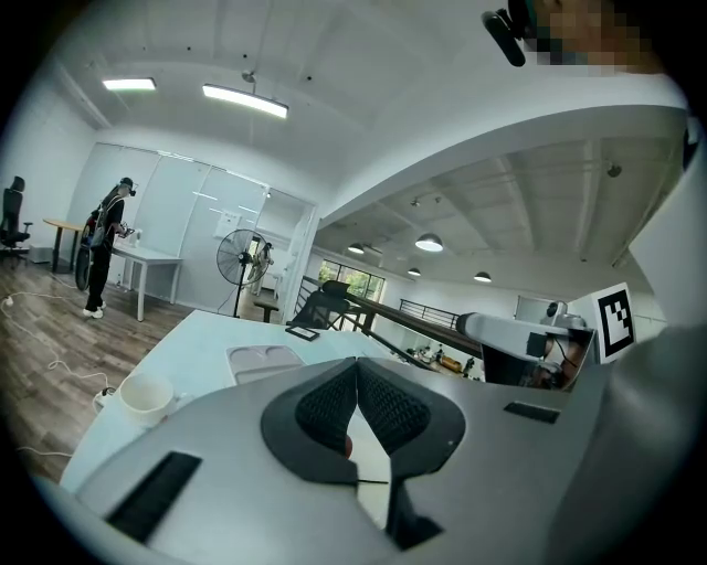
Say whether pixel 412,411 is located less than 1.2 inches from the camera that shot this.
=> No
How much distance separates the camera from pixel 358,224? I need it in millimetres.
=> 6159
